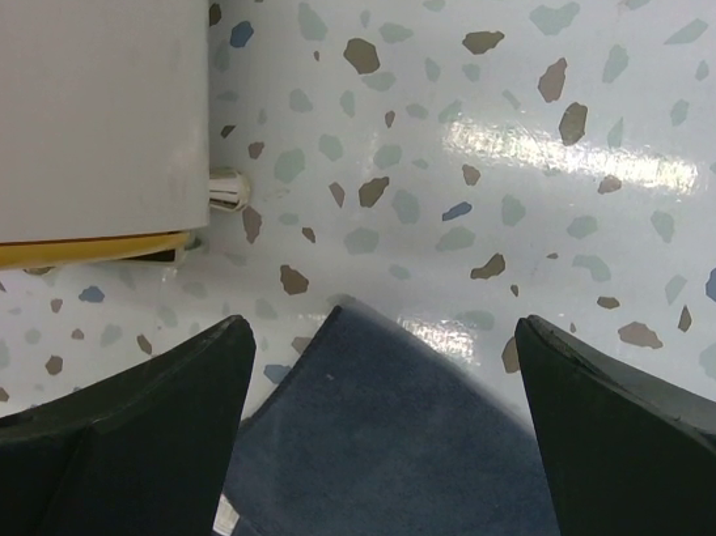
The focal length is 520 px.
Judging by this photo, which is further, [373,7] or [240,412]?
[373,7]

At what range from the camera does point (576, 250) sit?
0.249 meters

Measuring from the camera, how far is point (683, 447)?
6.3cm

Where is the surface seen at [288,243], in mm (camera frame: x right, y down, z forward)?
(-39, -14, 294)

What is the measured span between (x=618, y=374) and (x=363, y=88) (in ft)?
0.701

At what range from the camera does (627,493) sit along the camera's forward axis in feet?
0.260

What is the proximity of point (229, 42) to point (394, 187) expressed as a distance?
0.124 m

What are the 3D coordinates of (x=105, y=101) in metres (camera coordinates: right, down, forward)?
(-0.074, -0.049, 0.153)

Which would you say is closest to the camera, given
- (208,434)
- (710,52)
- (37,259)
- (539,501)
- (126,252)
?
(208,434)

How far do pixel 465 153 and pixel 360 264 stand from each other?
0.266ft

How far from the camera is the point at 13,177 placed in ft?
0.423

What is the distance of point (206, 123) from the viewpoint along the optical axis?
22.2 centimetres

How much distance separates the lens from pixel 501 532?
0.270m

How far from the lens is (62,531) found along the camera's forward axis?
0.220 feet

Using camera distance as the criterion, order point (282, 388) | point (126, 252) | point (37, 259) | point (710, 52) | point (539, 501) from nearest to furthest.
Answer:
point (37, 259) → point (126, 252) → point (710, 52) → point (539, 501) → point (282, 388)

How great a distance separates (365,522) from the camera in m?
0.292

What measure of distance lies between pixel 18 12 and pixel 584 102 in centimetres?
22.1

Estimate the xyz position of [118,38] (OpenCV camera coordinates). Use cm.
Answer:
(-7.2, -6.9, 15.7)

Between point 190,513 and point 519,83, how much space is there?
22.8 centimetres

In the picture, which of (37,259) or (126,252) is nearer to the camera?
(37,259)

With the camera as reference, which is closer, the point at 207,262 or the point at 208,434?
the point at 208,434

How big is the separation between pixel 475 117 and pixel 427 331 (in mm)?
114

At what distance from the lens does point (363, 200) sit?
0.278m
